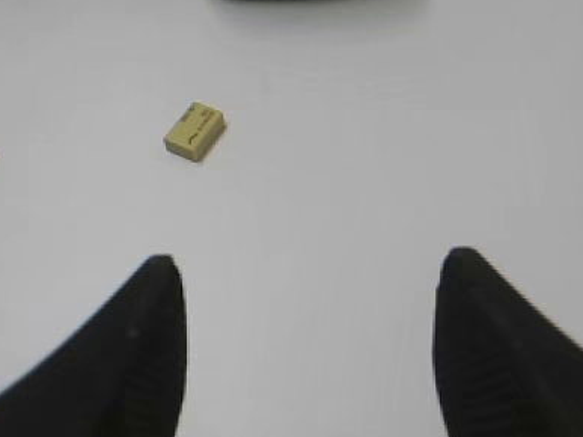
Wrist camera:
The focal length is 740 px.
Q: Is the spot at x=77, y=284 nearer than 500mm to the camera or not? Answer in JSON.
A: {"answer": true}
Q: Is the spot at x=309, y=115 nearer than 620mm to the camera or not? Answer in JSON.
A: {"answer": true}
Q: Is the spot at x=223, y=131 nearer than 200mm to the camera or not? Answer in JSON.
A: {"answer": false}
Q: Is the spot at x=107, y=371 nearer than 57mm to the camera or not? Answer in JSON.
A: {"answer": false}
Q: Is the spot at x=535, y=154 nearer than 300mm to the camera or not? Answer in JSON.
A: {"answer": false}
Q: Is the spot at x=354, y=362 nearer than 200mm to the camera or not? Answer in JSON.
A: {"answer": false}
